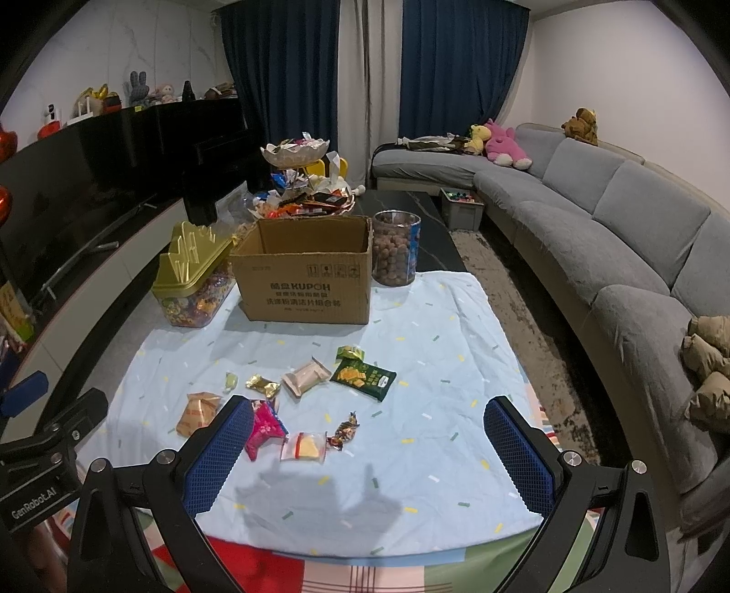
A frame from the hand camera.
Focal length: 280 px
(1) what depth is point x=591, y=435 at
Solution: 66.8 cm
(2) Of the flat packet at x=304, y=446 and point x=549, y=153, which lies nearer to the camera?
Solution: the flat packet at x=304, y=446
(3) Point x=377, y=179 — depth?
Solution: 192.5 cm
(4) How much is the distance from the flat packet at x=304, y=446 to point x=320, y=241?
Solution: 38.9 cm
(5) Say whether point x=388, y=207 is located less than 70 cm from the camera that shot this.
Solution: nope
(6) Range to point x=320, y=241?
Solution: 55.1 cm
